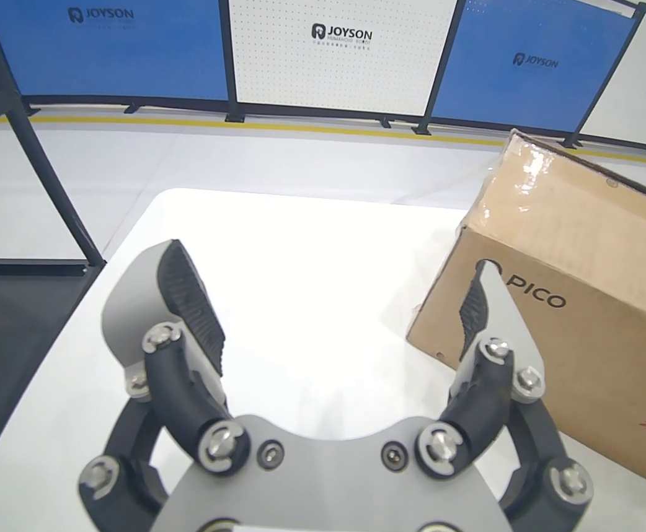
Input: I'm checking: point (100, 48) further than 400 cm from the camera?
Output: No
